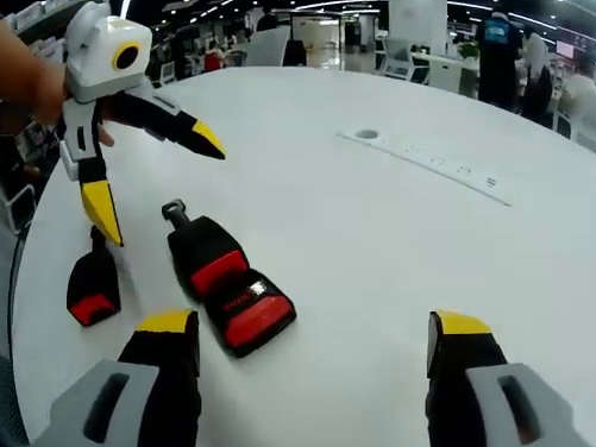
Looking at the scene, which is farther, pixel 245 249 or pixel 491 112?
pixel 491 112

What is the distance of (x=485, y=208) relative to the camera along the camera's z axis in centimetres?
24.3

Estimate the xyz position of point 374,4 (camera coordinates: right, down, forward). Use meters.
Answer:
(1.776, -5.094, 4.015)

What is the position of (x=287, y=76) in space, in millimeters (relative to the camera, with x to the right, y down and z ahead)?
(-49, -629, 953)

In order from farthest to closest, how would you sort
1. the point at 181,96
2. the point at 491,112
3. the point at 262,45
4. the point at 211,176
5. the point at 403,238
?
the point at 262,45, the point at 181,96, the point at 491,112, the point at 211,176, the point at 403,238

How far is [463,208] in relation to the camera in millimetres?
248

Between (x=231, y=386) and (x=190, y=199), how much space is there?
0.753ft

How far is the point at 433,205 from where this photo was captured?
257mm

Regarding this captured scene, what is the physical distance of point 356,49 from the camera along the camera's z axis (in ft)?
15.314

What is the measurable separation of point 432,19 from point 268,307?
5.228 meters

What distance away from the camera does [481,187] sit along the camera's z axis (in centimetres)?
27.6

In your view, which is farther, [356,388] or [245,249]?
[245,249]

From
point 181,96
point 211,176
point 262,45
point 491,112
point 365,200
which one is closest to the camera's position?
point 365,200

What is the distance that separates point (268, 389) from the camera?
13.3 centimetres

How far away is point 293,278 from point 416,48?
12.427 feet

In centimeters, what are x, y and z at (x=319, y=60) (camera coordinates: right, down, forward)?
(48.0, -373.1, 489.0)

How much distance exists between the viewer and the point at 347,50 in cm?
473.2

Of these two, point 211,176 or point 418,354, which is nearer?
point 418,354

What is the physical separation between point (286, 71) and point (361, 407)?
1289mm

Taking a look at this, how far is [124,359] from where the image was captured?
0.178ft

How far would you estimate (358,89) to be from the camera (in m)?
0.714

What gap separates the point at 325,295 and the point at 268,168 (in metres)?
0.211
